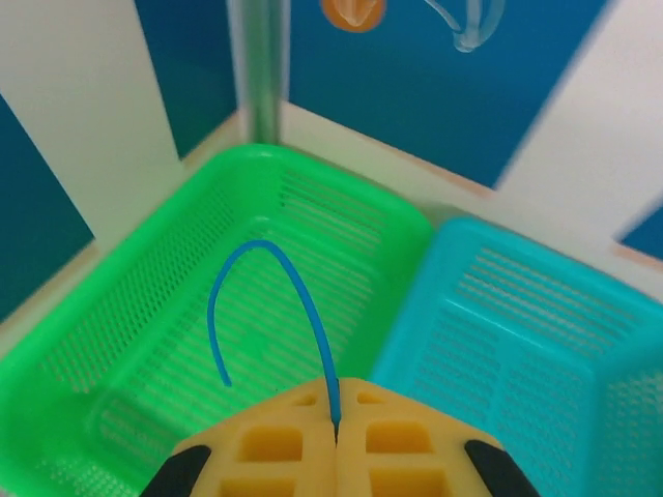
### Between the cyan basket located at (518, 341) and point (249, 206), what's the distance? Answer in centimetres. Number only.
35

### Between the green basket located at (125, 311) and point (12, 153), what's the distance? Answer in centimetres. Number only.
17

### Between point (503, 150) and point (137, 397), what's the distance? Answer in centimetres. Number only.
42

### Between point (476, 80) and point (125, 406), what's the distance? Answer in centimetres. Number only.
43

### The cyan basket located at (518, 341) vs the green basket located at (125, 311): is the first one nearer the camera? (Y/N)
N

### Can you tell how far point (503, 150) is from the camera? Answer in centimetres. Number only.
38

